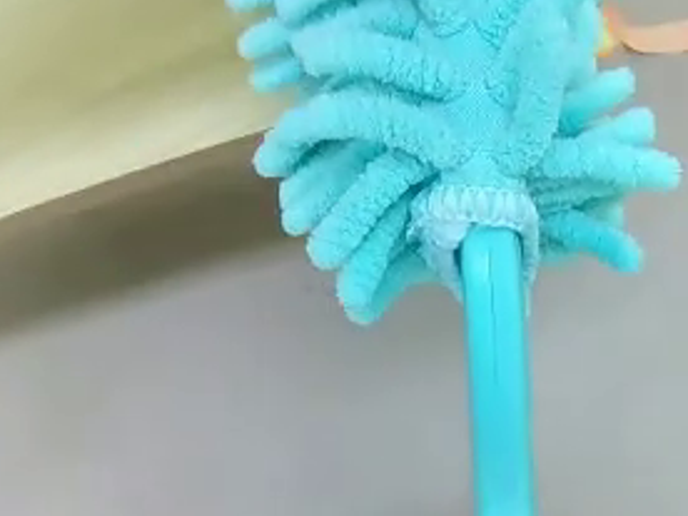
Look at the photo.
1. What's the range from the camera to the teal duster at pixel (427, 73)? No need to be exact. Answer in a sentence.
The photo places the teal duster at pixel (427, 73) at a depth of 0.14 m.
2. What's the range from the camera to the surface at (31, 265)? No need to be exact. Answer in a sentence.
The photo places the surface at (31, 265) at a depth of 0.41 m.
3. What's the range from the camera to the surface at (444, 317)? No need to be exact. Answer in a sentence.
The photo places the surface at (444, 317) at a depth of 0.39 m.
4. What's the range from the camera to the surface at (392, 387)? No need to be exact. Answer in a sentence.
The photo places the surface at (392, 387) at a depth of 0.39 m.
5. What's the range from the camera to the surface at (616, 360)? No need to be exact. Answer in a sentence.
The photo places the surface at (616, 360) at a depth of 0.38 m.
